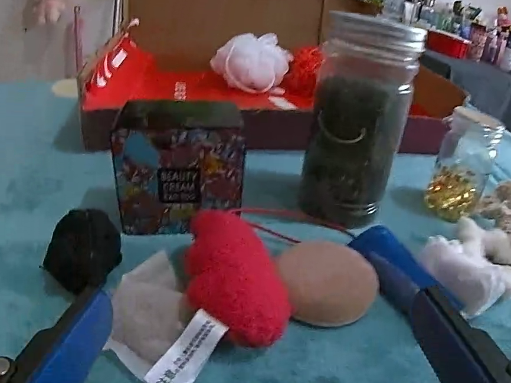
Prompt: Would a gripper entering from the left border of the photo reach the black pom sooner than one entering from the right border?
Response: yes

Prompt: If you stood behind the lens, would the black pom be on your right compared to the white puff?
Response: no

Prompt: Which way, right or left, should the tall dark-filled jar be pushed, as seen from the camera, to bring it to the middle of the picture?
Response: left

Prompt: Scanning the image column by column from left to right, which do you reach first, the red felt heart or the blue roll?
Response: the red felt heart

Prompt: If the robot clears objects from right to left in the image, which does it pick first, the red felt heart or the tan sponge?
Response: the tan sponge

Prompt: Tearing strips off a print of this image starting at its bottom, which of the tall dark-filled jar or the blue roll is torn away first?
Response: the blue roll

